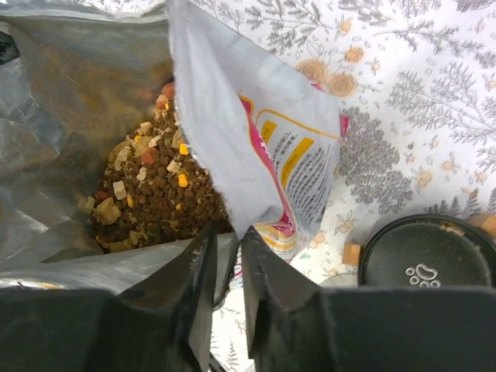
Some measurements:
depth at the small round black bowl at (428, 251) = 0.332 meters.
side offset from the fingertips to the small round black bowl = Right 0.199 meters.
